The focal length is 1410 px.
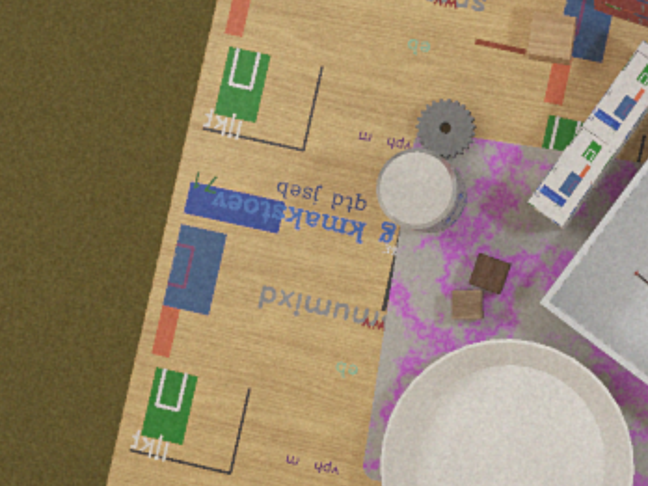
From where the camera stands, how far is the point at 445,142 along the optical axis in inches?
54.00

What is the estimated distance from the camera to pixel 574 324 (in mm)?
1285

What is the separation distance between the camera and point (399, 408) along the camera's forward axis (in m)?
1.345

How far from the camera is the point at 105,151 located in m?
2.359

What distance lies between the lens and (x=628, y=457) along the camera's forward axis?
1303 mm

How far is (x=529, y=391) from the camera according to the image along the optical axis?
1361 millimetres

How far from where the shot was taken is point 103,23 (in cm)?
236.6

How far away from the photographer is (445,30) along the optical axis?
4.565 ft
